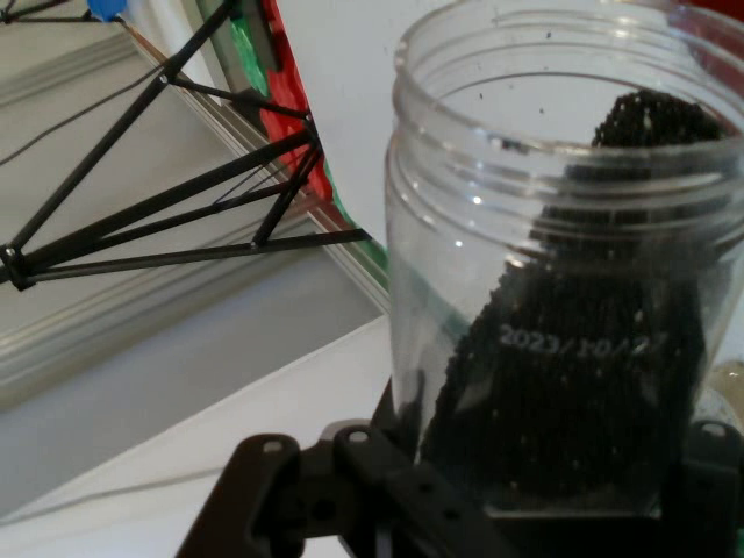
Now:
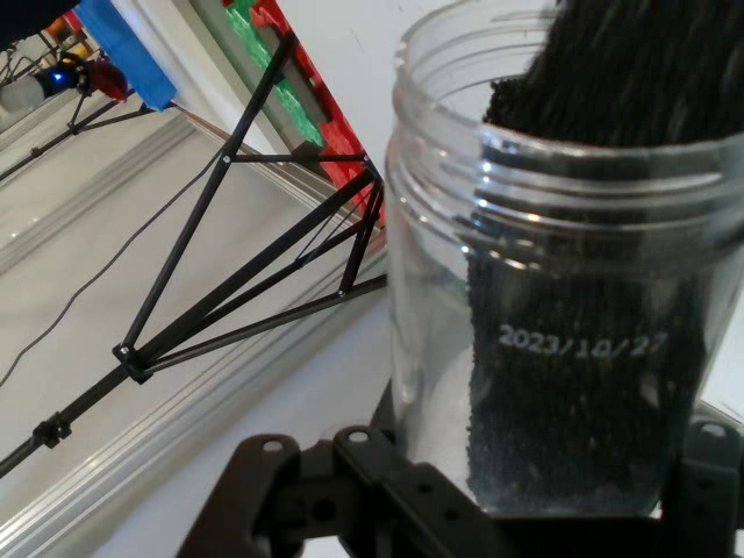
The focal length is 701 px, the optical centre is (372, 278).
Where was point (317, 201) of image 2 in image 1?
[246, 150]
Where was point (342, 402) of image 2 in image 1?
[228, 356]
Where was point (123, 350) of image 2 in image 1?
[9, 251]
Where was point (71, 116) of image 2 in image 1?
[6, 4]
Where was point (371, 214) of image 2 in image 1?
[299, 177]
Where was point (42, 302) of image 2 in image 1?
out of view
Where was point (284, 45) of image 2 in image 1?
out of view
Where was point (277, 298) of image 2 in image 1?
[185, 238]
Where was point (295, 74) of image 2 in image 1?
[255, 14]
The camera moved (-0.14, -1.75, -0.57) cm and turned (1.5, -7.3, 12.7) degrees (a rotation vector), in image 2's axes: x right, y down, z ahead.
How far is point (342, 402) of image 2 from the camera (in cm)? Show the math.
Same point in image 1: (228, 356)
Lens distortion: small
Without the rotation = (228, 356) rotated by (-1.5, 7.3, -12.7) degrees = (340, 393)
Shift in y = 393 - 402 = -9 px, too small to triangulate
Depth: about 107.0 cm
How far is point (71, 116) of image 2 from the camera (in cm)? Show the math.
Same point in image 1: (6, 4)
Lens distortion: small
Without the rotation = (6, 4) rotated by (-1.5, 7.3, -12.7) degrees = (70, 112)
Shift in y = 112 - 116 = -4 px, too small to triangulate
Depth: about 282.6 cm
